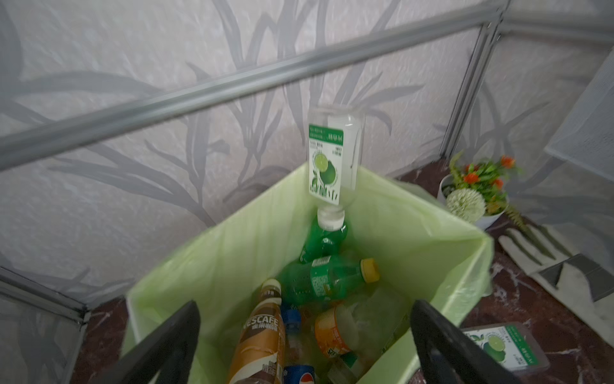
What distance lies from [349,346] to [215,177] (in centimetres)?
41.8

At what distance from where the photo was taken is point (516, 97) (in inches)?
21.42

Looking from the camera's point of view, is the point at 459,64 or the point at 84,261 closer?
the point at 84,261

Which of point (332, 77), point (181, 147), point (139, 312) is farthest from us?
point (332, 77)

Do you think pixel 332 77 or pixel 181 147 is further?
pixel 332 77

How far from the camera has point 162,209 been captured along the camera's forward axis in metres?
0.50

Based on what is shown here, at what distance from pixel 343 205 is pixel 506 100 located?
22.78 inches

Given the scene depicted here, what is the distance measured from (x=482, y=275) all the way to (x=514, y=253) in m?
0.44

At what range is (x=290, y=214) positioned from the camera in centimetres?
32.9

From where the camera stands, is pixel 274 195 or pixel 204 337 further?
pixel 204 337

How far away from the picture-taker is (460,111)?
65.8 centimetres

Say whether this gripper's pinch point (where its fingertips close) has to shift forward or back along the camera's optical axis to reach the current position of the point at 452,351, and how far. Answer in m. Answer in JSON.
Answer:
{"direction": "back", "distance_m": 0.026}

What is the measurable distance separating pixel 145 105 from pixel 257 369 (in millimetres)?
394

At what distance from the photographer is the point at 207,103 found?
377 millimetres

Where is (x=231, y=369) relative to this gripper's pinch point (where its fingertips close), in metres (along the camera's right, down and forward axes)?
(-0.077, 0.123, 0.131)

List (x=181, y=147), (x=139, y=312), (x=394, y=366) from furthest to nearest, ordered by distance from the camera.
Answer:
(x=181, y=147) → (x=139, y=312) → (x=394, y=366)

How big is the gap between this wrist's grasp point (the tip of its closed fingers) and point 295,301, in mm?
266

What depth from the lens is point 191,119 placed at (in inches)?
16.51

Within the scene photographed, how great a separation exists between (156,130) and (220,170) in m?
0.14

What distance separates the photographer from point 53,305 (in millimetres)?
509

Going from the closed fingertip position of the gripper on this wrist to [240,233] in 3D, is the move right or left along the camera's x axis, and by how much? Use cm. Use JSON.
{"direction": "left", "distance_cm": 8.3}

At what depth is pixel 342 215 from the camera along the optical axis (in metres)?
0.34

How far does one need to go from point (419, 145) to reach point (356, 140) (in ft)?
1.88

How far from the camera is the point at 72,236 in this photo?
459mm

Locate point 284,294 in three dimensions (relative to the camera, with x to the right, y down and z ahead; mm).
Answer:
(-34, 156, 349)

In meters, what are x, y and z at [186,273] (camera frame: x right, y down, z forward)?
(-0.135, 0.088, 0.244)

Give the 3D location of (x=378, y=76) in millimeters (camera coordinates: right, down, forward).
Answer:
(175, -259, 517)
